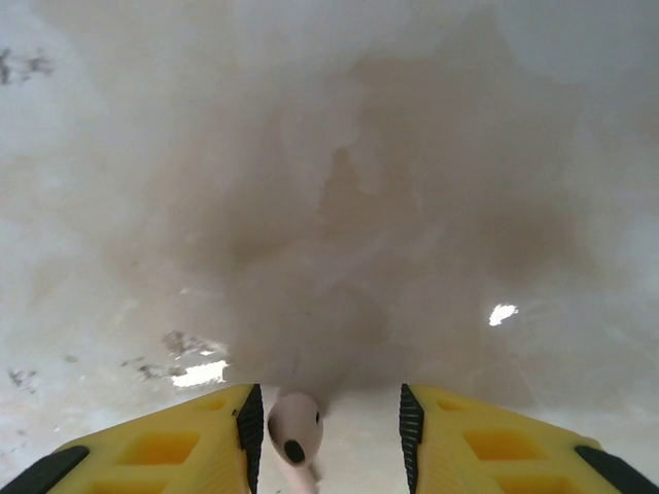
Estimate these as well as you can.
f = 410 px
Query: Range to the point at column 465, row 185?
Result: That's 8.4 cm.
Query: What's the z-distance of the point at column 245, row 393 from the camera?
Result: 8.3 cm, roughly.
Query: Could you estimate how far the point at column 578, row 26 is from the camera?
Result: That's 7.5 cm.
